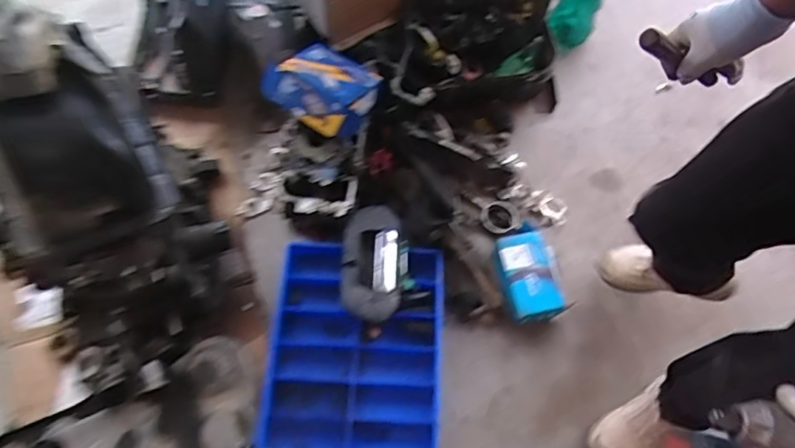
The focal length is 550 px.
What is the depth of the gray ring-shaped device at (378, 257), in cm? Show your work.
Endpoints: (378, 205), (371, 323)
Physical size ≈ 25.5 cm
Size in the image = √((378 - 371)² + (323 - 205)²) = 118 px
Distance = focal length · physical size / size in the image = 550 · 25.5 / 118 = 118.9 cm
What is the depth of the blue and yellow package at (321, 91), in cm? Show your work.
Endpoints: (267, 69), (360, 128)
Physical size ≈ 24.7 cm
Size in the image = √((360 - 267)² + (128 - 69)²) = 110 px
Distance = focal length · physical size / size in the image = 550 · 24.7 / 110 = 123.5 cm
